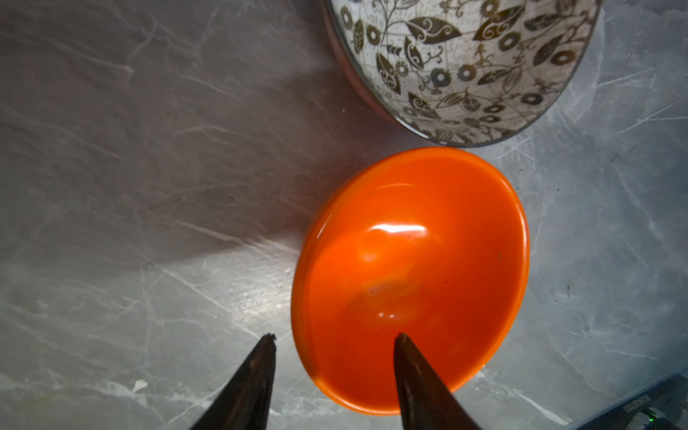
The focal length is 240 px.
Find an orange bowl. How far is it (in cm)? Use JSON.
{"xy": [414, 258], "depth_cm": 13.5}
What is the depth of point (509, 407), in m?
0.231
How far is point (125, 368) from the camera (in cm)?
13.0
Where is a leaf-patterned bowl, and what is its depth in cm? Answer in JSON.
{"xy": [462, 67], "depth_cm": 13.0}
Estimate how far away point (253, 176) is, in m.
0.128
